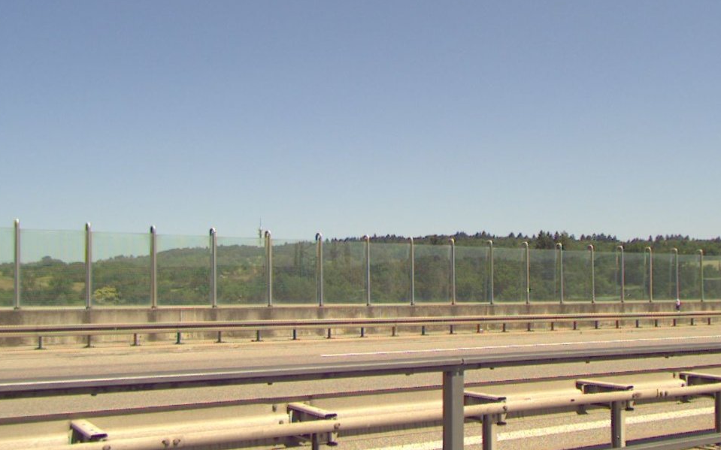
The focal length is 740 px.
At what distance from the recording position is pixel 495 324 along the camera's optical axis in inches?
1176

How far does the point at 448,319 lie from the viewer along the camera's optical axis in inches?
1109

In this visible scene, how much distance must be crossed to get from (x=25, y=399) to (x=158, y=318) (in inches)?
476

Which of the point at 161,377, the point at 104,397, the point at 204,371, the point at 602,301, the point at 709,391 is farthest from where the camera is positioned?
the point at 602,301

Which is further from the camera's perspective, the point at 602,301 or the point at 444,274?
the point at 602,301

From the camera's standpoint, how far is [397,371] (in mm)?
13654

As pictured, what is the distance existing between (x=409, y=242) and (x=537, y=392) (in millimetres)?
23218

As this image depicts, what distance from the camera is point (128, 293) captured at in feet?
75.5

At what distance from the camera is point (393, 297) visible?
92.0ft

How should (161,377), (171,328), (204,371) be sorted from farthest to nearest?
(171,328), (204,371), (161,377)

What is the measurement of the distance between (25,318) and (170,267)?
3511cm

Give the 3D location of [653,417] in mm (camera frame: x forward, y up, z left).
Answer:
(8261, -2075, -3279)

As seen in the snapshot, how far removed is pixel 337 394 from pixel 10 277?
14634mm

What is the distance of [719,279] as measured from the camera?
39.0 m

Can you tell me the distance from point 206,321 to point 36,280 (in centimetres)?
505

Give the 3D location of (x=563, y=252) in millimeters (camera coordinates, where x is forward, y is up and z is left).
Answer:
(32918, -1199, -8946)

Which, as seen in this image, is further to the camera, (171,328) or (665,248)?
(665,248)

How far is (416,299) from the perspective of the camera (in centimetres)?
2858

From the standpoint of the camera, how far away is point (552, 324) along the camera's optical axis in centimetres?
3035

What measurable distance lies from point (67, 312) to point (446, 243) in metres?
14.7

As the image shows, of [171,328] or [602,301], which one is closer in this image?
[171,328]

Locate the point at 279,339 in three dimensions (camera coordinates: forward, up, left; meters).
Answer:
(23.42, -3.53, 2.60)

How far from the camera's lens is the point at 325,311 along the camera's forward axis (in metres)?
26.3
